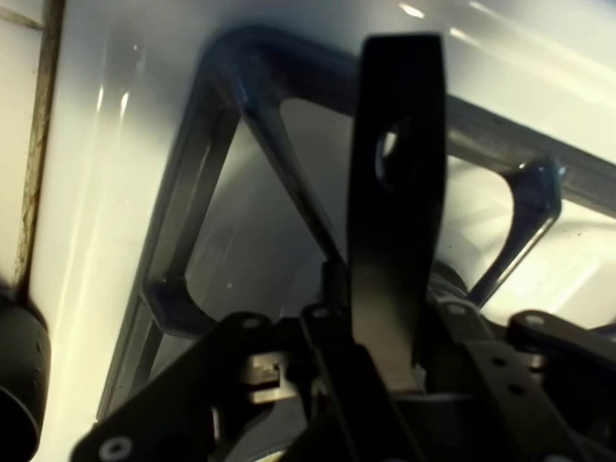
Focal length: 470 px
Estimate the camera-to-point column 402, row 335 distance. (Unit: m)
0.129
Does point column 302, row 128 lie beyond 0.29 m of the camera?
nope
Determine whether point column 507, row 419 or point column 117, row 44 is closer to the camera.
point column 507, row 419
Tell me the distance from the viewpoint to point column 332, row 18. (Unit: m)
0.149
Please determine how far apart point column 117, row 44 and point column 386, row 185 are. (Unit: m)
0.102
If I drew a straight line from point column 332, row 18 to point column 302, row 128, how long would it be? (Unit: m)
0.045
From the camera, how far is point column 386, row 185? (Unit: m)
0.108
